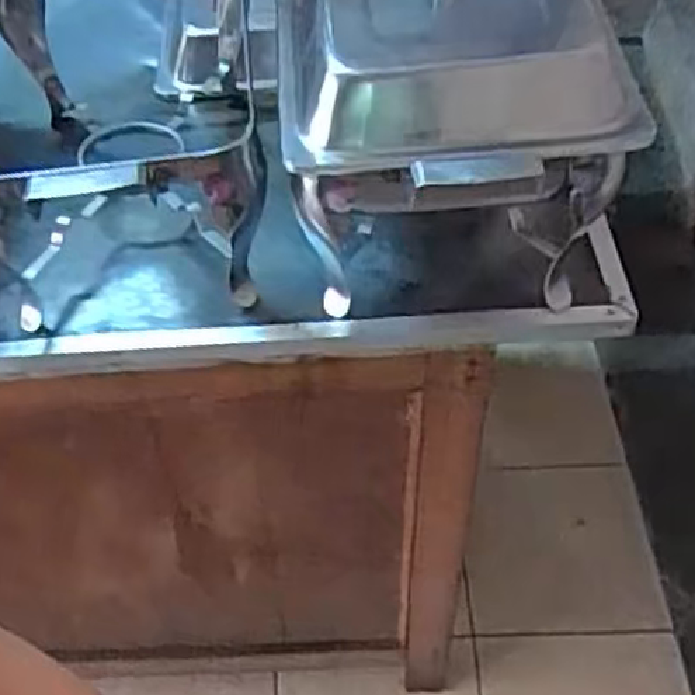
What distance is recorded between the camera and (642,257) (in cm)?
197.3

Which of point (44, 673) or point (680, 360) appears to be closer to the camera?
point (44, 673)

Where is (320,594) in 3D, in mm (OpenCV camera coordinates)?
(-34, 301, 1167)

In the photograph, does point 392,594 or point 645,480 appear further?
point 645,480

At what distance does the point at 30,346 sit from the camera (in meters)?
0.82

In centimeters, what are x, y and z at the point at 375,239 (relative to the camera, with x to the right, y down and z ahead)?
(2.2, -9.4, 85.1)

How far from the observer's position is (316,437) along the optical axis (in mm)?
938

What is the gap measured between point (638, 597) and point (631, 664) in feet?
0.35

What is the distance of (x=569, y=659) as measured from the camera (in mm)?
1459

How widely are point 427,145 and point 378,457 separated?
386mm

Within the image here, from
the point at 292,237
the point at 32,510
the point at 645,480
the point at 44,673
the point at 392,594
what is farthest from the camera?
the point at 645,480

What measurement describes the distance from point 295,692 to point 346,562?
1.301 ft

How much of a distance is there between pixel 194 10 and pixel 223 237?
1.083ft

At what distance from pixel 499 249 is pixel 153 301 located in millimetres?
310

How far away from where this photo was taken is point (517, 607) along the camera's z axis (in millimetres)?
1506

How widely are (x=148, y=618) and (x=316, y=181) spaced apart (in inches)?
27.53

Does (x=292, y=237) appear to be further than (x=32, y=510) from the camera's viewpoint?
No

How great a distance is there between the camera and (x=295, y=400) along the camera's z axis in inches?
34.99

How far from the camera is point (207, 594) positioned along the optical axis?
45.21 inches

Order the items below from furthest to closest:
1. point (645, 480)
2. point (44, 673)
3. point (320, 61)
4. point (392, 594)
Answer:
1. point (645, 480)
2. point (392, 594)
3. point (320, 61)
4. point (44, 673)

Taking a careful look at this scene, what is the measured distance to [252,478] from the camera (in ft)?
3.28

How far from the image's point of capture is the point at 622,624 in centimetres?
148.6

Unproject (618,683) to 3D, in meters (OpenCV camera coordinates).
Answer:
(0.389, 0.488, 1.432)
